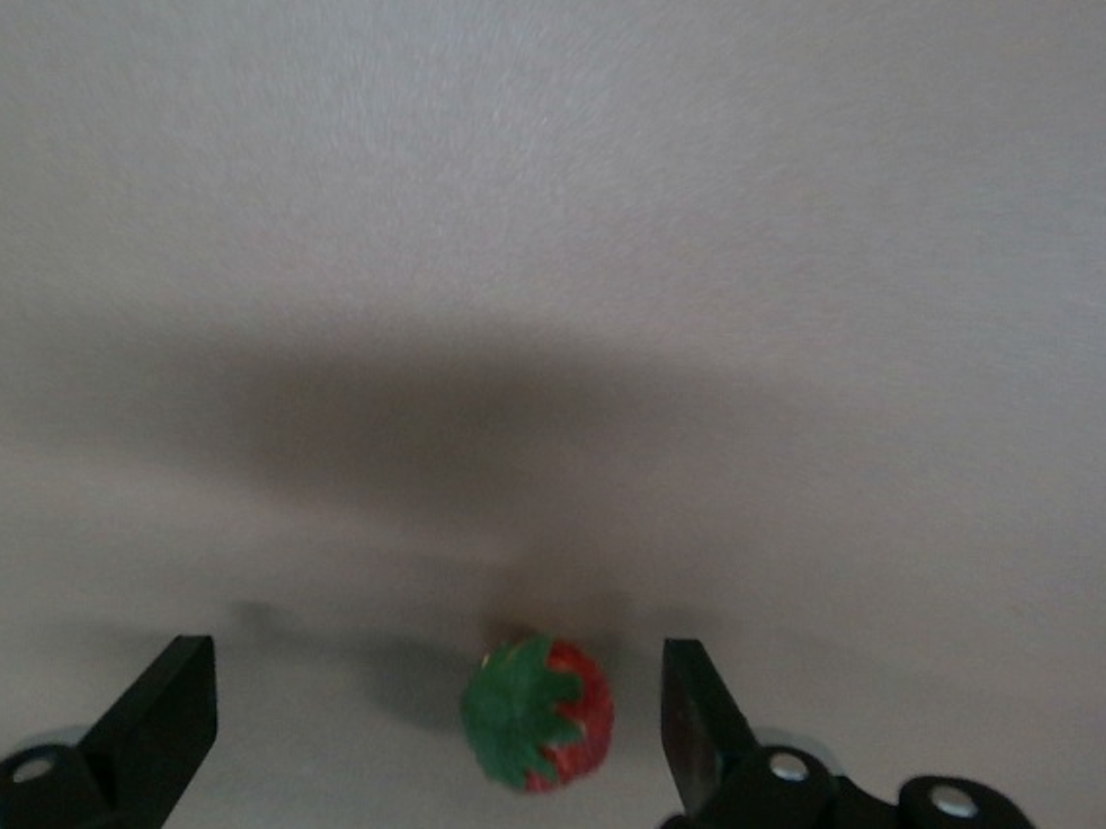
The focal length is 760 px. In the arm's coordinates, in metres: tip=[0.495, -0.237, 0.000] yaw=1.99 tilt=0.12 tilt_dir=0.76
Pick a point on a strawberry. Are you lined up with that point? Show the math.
Strawberry: at (535, 703)
Spot straight below the gripper: (440, 641)
Error right in the image ≈ 0.019 m
Error up in the image ≈ -0.001 m
Image right, in the arm's axes = (cos(yaw), sin(yaw)) = (cos(1.99), sin(1.99)) = (-0.407, 0.913)
Image up, in the arm's axes = (-sin(yaw), cos(yaw)) = (-0.913, -0.407)
Move = error right × image right + error up × image up = 0.019 × (-0.407, 0.913) + (-0.001) × (-0.913, -0.407) = (-0.007, 0.018) m
Target = tip + move = (0.495, -0.237) + (-0.007, 0.018) = (0.488, -0.219) m
Distance to move = √((-0.007)² + 0.018²) = 0.019 m
Lined up (within 0.02 m)? 0.019 < 0.02, so yes
